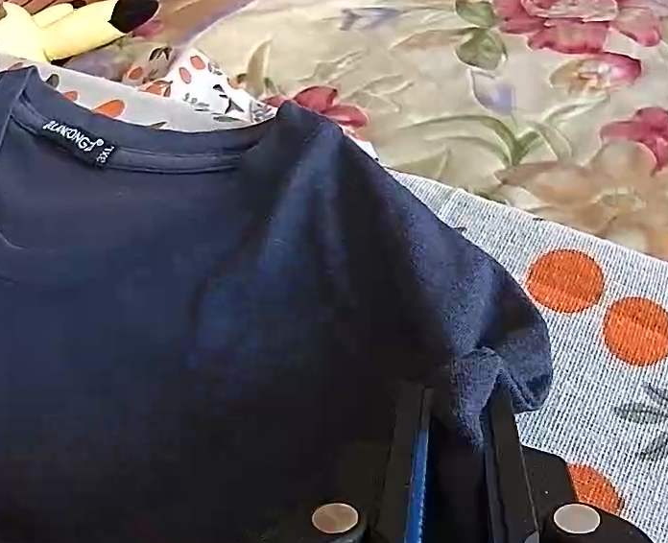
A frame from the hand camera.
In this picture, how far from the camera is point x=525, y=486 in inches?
3.2 inches

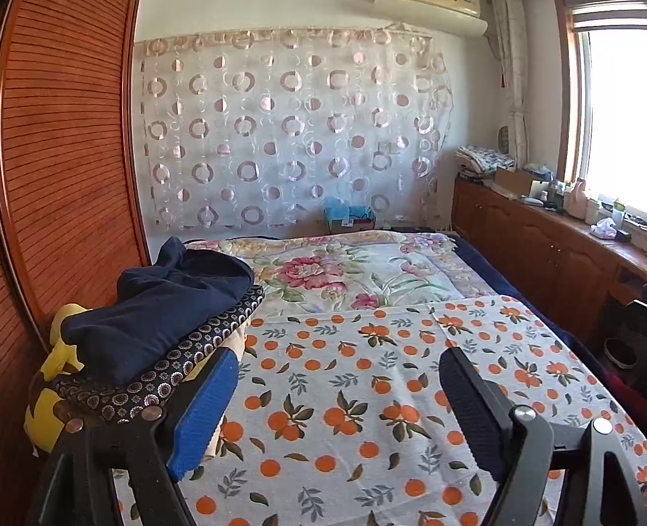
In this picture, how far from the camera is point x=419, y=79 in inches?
69.5 inches

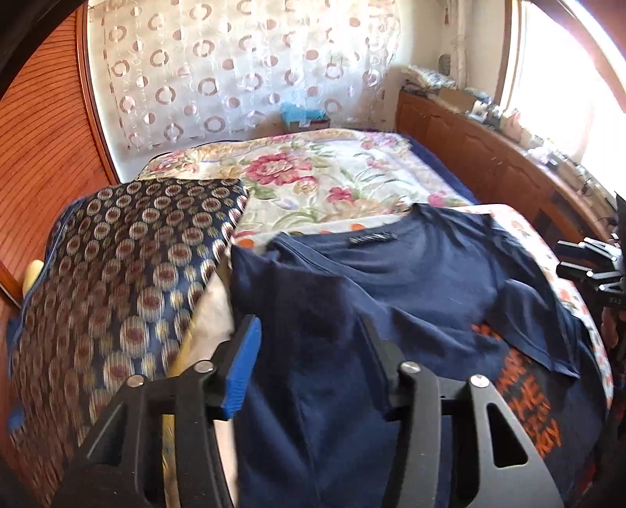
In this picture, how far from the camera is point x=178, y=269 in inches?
4.9 inches

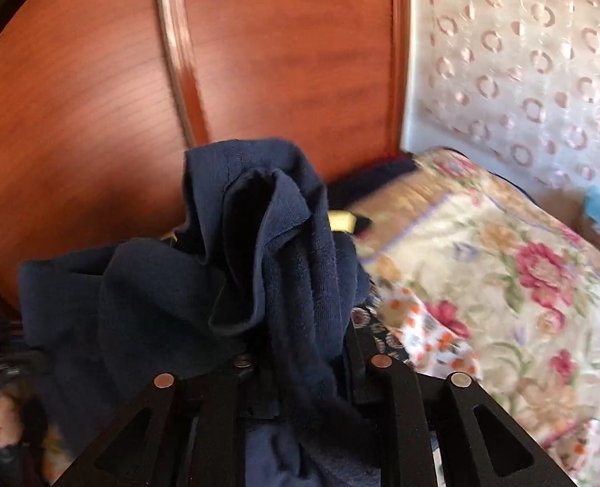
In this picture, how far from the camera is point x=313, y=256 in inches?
3.9 inches

